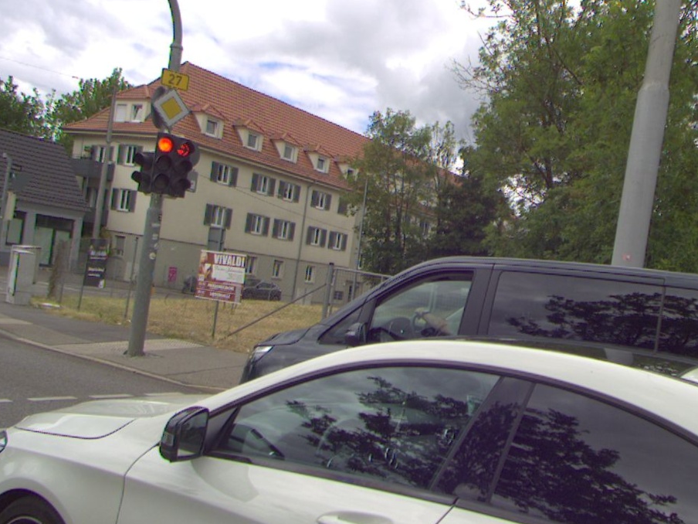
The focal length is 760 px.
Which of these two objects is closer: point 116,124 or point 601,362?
point 601,362

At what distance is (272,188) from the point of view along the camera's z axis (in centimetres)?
5840

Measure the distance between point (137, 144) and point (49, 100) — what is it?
1583cm

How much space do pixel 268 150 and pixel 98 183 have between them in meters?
12.1

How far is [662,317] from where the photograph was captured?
14.3 ft

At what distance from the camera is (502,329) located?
230 centimetres

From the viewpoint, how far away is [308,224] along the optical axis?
61.9m

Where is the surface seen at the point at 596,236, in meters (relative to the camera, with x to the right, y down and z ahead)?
(3.61, -0.37, 10.75)

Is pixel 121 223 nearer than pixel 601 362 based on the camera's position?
No

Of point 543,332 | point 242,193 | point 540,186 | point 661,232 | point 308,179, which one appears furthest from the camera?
point 308,179

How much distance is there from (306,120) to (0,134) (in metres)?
26.6

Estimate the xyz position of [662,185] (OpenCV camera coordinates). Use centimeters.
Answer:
(445, -106, 1039)

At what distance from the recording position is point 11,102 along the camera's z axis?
53.2m

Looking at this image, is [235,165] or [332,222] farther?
[332,222]

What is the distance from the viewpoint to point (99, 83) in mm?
66239

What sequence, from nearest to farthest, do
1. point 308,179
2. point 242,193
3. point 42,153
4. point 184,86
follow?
1. point 184,86
2. point 42,153
3. point 242,193
4. point 308,179

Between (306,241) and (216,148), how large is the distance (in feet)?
38.8

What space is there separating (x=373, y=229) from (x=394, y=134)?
5.45m

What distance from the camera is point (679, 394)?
179cm

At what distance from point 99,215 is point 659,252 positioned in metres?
41.4

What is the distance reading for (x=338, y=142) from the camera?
2718 inches

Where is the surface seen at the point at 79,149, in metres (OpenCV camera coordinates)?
(-18.32, -7.34, 55.75)

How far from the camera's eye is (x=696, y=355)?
88.2 inches
